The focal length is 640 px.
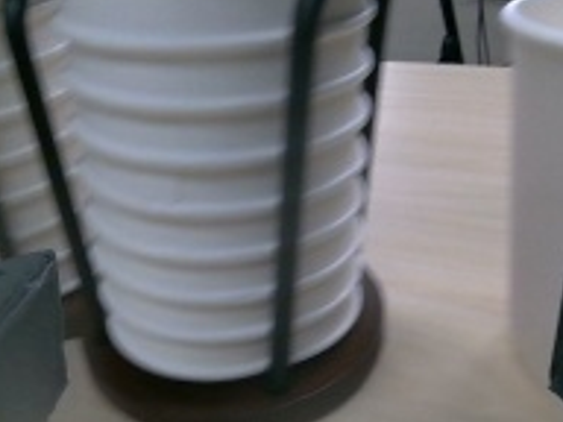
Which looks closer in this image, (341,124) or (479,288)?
(341,124)

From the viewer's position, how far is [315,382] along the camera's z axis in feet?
0.61

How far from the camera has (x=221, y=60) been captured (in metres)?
0.14

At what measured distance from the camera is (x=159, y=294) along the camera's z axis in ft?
0.57

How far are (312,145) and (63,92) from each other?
9.6 centimetres

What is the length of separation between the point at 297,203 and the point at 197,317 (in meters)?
0.04

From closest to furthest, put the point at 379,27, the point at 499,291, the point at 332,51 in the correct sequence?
the point at 332,51
the point at 379,27
the point at 499,291

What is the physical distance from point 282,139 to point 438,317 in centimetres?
11.0

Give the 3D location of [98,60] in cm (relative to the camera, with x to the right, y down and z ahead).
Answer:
(-4.4, -3.6, 15.3)

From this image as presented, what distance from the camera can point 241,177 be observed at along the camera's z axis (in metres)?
0.16

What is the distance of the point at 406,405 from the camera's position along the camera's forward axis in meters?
0.20

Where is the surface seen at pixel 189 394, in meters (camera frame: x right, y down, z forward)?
(-0.028, 0.055, 0.187)

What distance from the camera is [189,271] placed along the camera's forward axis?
168 mm

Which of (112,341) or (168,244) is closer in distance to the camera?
(168,244)

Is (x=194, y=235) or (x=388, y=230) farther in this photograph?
(x=388, y=230)

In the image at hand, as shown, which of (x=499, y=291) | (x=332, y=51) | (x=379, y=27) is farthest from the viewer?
(x=499, y=291)

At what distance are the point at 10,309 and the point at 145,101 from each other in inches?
3.16

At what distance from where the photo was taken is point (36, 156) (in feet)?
0.68

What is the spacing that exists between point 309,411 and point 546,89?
0.11 m

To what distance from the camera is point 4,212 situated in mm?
207

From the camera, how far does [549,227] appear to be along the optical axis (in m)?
0.18

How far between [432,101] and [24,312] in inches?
15.45

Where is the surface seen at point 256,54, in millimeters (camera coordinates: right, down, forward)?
(-6, -35, 146)
